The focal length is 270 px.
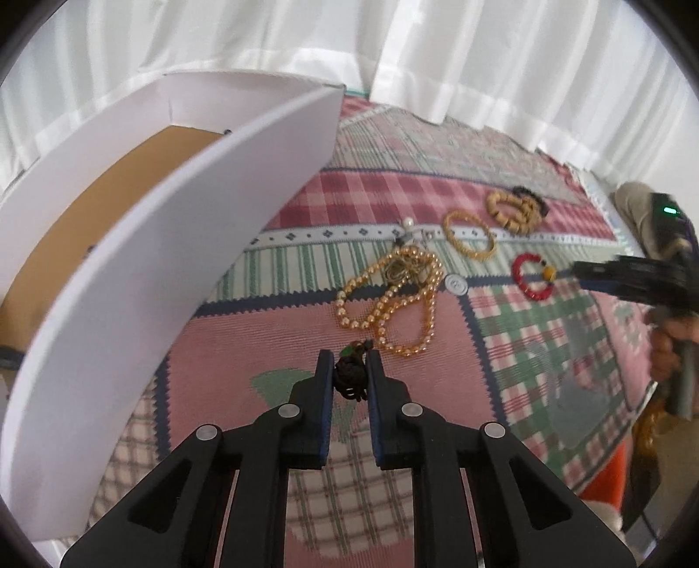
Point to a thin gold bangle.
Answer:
(470, 236)

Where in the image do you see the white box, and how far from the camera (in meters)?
[144,280], 0.116 meters

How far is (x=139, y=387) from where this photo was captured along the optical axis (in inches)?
5.36

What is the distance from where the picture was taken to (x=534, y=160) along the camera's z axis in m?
0.478

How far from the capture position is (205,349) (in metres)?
0.168

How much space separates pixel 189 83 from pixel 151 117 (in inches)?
3.48

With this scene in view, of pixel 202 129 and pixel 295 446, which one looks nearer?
pixel 295 446

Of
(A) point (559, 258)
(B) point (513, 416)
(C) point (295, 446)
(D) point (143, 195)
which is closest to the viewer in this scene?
(C) point (295, 446)

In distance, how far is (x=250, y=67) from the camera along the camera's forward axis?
378mm

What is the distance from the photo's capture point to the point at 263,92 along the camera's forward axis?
241mm

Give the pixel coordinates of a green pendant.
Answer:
(348, 351)

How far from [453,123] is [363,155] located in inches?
12.07

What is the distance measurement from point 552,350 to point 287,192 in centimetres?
31.1

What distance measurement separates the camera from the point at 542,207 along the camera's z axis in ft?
1.148

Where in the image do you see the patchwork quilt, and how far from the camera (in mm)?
(245, 345), 175 mm

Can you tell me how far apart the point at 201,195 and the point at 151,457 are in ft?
0.578

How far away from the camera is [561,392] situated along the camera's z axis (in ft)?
0.616

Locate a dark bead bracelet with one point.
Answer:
(543, 207)

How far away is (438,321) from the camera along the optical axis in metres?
0.210

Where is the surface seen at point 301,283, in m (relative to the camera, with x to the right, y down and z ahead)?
(-0.036, -0.004, 0.208)

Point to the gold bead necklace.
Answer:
(396, 302)

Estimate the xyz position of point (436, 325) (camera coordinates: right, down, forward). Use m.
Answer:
(0.072, 0.030, 0.208)
